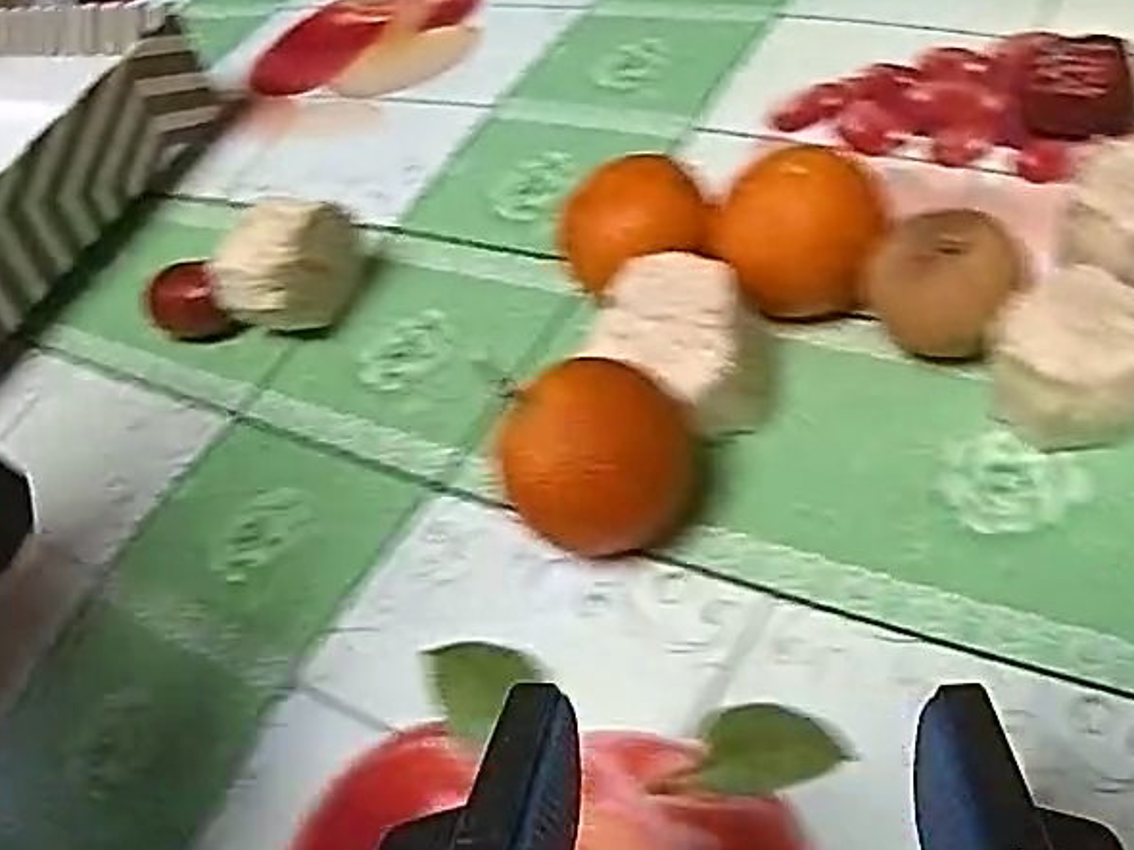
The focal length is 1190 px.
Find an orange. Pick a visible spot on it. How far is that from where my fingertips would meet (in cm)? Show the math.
Where the fingertips would meet: at (737, 751), depth ≈ 12.9 cm
Orange: at (797, 225), depth ≈ 20.7 cm
Ahead = object depth − fingertip depth = 20.7 − 12.9 = 7.8 cm
Right of the fingertips ≈ 1.1 cm
Down from the fingertips ≈ -7.2 cm
Distance = √(ahead² + right² + down²) = √(7.8² + 1.1² + (-7.2)²) = 10.7 cm
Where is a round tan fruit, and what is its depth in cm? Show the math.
Pixel: (946, 267)
Edge pixels: (901, 346), (978, 211)
Apparent span = √((978 − 901)² + (346 − 211)²) = 155 px
True span ≈ 2.6 cm
Depth = focal length × true span ÷ apparent span = 1190 × 2.6 ÷ 155 = 20.0 cm
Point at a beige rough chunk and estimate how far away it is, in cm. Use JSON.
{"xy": [1075, 346], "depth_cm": 18.3}
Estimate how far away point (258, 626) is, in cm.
19.7
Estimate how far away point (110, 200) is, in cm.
28.6
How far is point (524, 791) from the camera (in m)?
0.098
